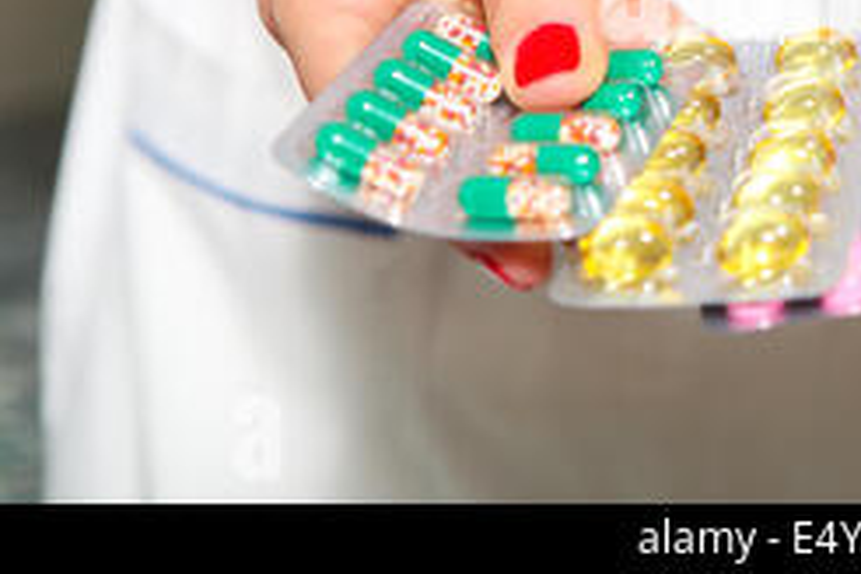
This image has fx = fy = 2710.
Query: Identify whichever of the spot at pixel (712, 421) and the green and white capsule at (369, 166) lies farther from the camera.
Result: The spot at pixel (712, 421)
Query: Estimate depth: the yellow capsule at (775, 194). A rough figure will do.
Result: Around 43 cm
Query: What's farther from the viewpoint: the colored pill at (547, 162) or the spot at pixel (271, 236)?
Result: The spot at pixel (271, 236)
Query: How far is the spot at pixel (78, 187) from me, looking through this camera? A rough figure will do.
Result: Around 61 cm
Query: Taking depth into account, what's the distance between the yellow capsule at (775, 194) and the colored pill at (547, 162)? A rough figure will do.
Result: Around 4 cm
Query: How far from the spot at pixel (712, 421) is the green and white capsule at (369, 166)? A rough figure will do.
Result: Around 17 cm
